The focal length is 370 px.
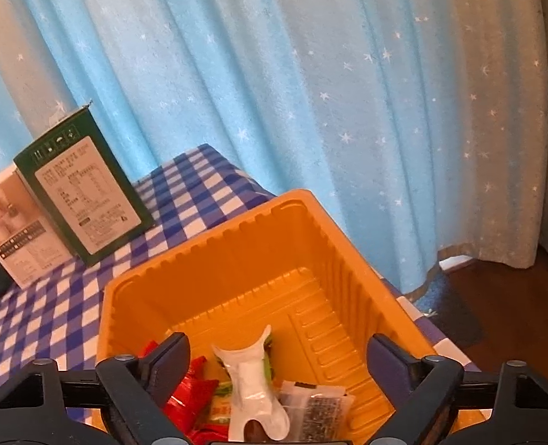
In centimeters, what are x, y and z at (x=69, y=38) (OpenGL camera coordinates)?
(-45.4, 42.2, -67.4)

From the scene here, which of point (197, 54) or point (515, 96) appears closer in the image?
point (197, 54)

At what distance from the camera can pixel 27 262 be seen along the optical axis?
1.816ft

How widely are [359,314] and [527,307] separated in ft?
3.633

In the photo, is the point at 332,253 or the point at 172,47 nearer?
the point at 332,253

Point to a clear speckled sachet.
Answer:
(315, 409)

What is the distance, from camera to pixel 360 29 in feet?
2.321

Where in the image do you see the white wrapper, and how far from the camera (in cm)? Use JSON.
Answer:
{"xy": [252, 384], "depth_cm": 23.2}

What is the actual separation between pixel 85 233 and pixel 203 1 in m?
0.538

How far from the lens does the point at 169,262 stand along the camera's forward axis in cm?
33.9

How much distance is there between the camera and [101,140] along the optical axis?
466 millimetres

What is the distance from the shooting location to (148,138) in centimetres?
77.0

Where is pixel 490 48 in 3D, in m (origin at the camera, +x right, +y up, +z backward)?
(0.553, 0.461, -0.771)

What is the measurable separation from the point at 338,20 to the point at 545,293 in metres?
1.069

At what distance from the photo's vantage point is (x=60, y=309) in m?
0.457

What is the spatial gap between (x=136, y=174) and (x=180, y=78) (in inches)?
9.22

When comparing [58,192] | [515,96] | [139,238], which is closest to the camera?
[58,192]

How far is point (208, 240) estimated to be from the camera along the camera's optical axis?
13.40 inches

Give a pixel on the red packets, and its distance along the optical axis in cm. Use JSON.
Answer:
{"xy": [190, 396], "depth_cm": 23.9}

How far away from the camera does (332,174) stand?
0.909 meters
